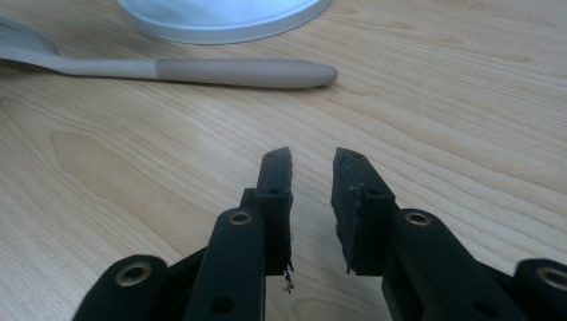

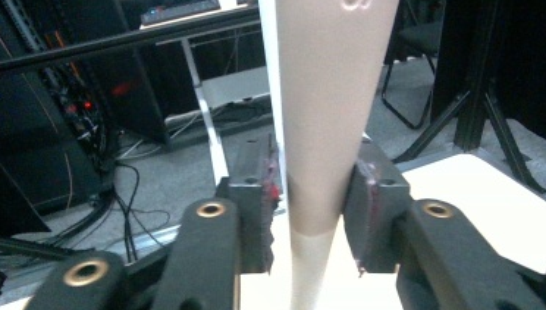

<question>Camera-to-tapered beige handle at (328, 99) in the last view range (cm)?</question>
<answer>About 6.8 cm</answer>
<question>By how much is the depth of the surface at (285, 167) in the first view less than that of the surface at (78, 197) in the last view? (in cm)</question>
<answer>137.3 cm</answer>
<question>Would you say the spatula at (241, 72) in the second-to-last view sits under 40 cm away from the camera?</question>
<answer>Yes</answer>
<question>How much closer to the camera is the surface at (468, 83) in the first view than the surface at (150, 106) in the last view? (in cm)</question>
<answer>137.8 cm</answer>
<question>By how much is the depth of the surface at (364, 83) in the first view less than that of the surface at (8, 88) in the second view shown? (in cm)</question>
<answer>97.7 cm</answer>
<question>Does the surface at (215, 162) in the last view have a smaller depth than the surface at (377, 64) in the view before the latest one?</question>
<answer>No</answer>
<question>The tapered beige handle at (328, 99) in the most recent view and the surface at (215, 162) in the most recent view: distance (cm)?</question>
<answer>About 154.9 cm</answer>
